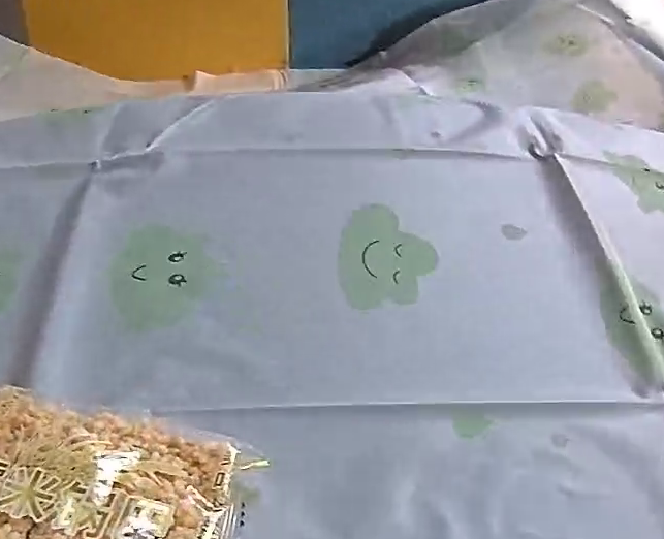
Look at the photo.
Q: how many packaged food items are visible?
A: just one
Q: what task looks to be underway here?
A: not clear, maybe handling the snack package
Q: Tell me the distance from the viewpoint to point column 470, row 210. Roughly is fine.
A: 317 millimeters
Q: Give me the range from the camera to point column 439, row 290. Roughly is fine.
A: 273 millimeters
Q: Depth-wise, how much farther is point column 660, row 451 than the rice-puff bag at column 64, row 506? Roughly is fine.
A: 59 millimeters
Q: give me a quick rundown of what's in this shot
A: A pale grey-white cloth with green smiley-face prints covers most of the view, with clear fold creases in it. A clear plastic package of tan, crumbly-looking snack sits at the lower left. Behind the cloth there's an orange-yellow area and a dark blue one.
